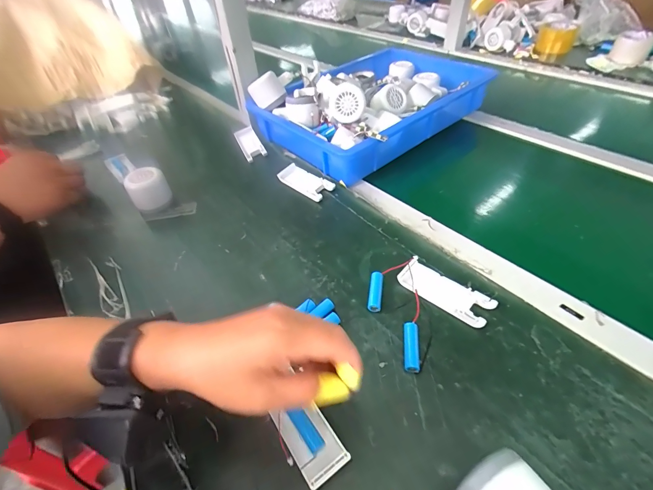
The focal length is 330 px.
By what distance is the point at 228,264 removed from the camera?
1.455 ft

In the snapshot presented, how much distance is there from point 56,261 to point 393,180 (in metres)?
0.52

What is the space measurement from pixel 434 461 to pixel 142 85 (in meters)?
0.95

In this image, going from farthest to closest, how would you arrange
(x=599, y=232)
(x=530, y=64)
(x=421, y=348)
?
(x=530, y=64)
(x=599, y=232)
(x=421, y=348)

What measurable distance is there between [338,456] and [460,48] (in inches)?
42.85

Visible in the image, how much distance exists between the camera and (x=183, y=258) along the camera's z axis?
45.1 cm

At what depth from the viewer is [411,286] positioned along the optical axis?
0.39 metres

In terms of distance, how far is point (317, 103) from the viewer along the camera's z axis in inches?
22.31

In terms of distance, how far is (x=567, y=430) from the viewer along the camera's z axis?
0.28 metres

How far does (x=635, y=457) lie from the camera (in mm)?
264

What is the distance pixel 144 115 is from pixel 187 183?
0.35m

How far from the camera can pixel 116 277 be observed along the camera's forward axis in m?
0.43

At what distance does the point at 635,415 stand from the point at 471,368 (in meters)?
0.14

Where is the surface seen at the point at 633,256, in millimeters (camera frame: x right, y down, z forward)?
(468, 17, 496)

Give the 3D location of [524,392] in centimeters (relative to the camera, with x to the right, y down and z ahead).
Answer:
(18.5, 13.8, 30.5)

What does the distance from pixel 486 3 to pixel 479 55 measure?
7.85 inches

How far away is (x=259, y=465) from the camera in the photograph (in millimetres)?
283

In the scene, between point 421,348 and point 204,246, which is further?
point 204,246

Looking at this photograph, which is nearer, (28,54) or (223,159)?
(223,159)

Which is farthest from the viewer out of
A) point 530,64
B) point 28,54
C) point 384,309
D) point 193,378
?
point 530,64

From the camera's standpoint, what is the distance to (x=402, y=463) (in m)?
0.27

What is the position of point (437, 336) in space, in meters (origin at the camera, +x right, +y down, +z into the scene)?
(0.119, 0.099, 0.351)

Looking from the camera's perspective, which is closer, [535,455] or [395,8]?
[535,455]
